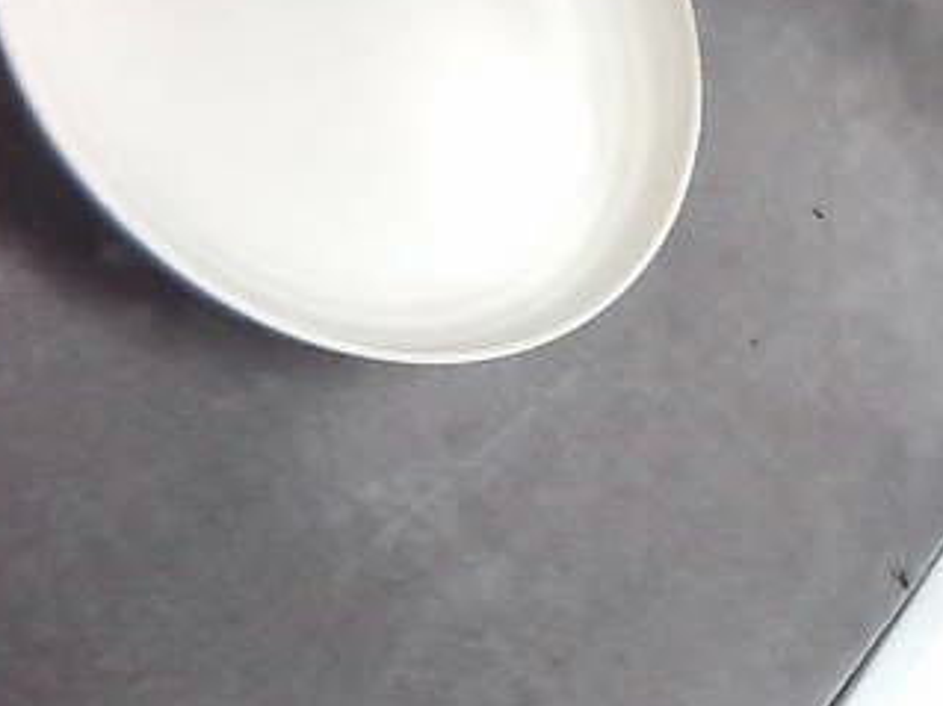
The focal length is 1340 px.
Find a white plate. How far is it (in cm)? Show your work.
Pixel: (359, 45)
Endpoints: (16, 67), (699, 67)
Size in pixels = 699 - 16 = 683 px
True size ~ 23.3 cm
Distance = focal length * true size / size in pixels = 1340 * 23.3 / 683 = 45.7 cm
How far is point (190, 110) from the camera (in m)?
0.422
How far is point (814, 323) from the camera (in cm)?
53.8
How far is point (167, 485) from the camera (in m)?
0.381
